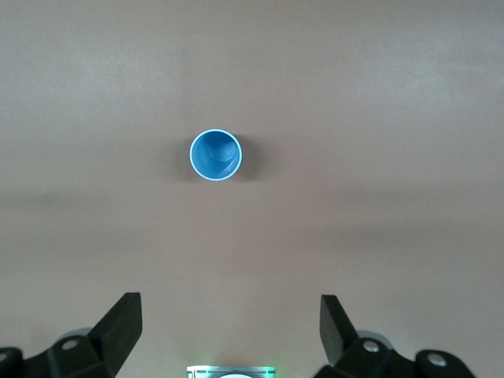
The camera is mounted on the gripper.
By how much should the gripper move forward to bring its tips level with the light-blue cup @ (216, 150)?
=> 0.403 meters
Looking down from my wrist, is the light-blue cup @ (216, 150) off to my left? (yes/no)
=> yes
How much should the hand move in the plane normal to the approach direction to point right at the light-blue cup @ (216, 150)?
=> 0.054 meters left; 0.087 meters up
